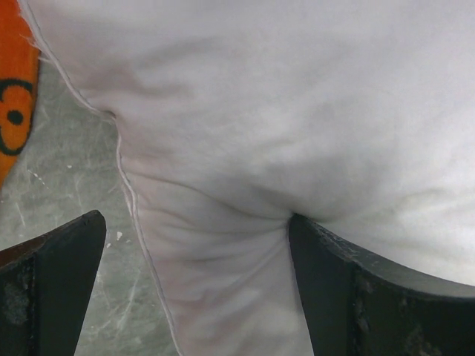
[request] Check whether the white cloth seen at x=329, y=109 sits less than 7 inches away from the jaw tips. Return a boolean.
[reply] true
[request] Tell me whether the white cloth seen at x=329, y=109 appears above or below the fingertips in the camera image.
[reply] above
